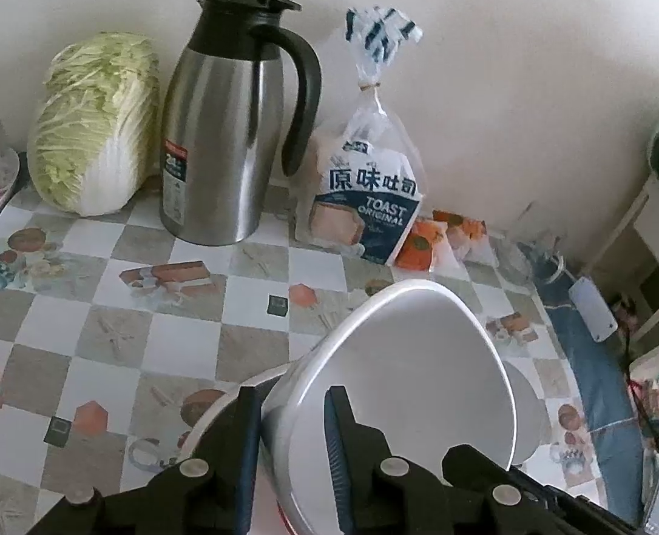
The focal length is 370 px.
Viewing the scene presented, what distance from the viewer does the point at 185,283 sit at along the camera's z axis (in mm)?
362

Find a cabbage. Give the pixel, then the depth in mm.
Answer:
[96,123], 284 mm

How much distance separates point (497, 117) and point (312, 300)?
0.391 metres

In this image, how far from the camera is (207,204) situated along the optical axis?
14.74 inches

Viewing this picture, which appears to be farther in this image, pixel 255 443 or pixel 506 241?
pixel 506 241

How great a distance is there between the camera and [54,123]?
0.881 feet

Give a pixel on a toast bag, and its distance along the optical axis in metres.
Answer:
(369, 189), 0.392 metres

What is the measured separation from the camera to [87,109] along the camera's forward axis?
0.271 meters

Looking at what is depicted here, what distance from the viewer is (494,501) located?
0.209ft

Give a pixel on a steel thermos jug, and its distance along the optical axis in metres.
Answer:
[230,129], 0.329 metres

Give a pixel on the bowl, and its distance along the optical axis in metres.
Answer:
(406, 402), 0.168 metres

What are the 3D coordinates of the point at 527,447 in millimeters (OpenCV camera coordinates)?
(196, 165, 291)

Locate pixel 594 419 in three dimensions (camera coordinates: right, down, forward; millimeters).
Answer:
(394, 204, 406)

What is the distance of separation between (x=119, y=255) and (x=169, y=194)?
8.7cm

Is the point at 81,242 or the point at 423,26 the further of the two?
the point at 423,26

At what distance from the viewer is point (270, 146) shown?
0.375 meters

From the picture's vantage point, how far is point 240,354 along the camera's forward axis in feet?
1.069

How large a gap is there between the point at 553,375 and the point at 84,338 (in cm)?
56.8

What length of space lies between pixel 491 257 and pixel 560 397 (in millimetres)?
235

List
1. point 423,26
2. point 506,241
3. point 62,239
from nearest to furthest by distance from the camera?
point 62,239
point 423,26
point 506,241

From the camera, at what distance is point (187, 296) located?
1.150 ft
